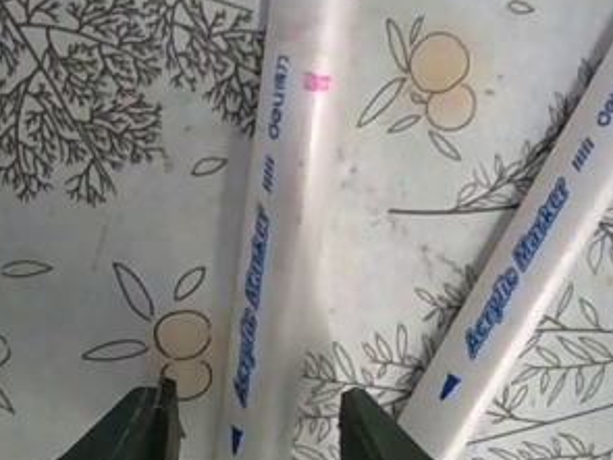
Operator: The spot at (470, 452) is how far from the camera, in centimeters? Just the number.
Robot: 17
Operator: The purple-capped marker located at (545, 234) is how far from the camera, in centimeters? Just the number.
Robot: 15
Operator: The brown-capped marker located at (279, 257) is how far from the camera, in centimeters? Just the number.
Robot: 14
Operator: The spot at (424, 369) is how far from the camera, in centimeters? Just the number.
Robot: 16
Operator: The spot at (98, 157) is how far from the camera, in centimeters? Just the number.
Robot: 14
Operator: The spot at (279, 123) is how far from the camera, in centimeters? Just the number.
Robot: 13
